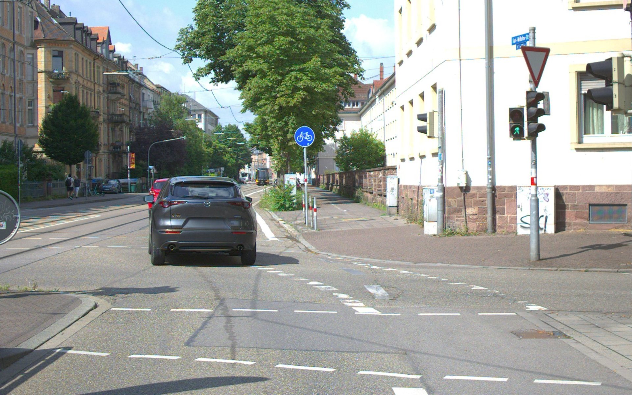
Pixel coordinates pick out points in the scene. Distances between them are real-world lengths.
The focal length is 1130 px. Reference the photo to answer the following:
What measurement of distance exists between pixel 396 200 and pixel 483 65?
16.9 meters

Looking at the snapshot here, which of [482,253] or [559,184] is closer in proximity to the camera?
[482,253]

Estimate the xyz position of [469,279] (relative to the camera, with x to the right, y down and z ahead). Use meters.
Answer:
(2.35, 1.28, 16.97)

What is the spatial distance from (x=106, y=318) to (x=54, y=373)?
336 centimetres

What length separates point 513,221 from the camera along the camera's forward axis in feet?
80.8

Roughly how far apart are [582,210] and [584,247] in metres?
2.37

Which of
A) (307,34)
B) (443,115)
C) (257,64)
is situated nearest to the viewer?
(443,115)

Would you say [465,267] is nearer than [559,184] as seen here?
Yes

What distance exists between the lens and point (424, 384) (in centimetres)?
866

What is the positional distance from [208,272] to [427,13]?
47.7 ft

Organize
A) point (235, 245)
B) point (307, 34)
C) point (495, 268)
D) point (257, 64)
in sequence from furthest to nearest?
point (257, 64) → point (307, 34) → point (495, 268) → point (235, 245)

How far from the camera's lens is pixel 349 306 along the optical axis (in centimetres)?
1366

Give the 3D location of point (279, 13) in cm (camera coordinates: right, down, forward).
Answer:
(-162, -844, 5313)

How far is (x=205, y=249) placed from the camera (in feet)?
60.2

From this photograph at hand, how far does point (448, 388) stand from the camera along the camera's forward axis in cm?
849

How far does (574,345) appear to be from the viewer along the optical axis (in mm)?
10650

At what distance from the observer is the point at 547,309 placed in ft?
43.8

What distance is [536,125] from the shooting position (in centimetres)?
1972

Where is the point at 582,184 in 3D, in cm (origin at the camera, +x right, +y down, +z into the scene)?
(575, -20, 2416)

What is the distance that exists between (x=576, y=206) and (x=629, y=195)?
3.67 ft

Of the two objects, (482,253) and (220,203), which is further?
(482,253)

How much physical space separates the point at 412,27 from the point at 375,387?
28.1m

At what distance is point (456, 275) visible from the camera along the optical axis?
701 inches
